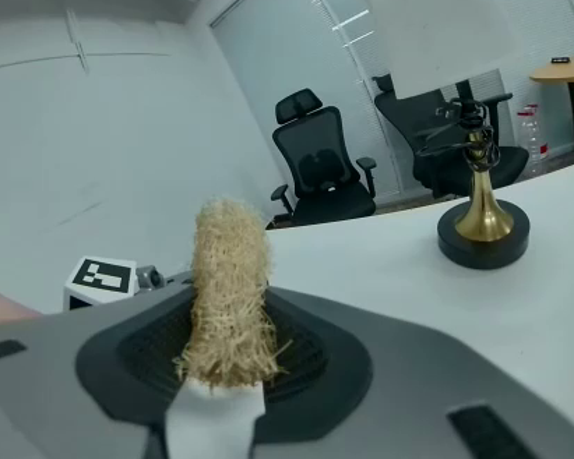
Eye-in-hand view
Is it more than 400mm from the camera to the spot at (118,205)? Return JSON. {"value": true}
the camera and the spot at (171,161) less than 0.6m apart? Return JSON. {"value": false}
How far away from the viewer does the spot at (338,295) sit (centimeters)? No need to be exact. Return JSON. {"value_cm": 30}
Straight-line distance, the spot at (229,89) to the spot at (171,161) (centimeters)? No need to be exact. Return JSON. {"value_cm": 110}
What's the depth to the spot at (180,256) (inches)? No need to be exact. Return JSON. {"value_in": 56}
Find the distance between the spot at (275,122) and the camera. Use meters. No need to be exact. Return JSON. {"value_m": 1.94}
